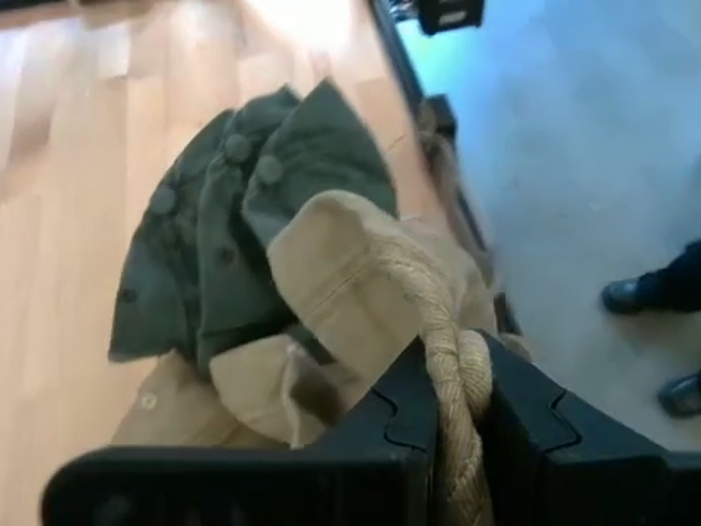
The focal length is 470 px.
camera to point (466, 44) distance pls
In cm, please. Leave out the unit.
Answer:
179.8
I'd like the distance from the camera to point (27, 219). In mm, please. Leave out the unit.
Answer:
552
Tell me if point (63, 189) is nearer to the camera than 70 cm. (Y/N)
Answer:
Y.
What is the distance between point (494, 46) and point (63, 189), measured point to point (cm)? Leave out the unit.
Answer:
167.4
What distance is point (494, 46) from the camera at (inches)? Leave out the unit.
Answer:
70.0
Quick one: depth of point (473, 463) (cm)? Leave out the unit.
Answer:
7.3
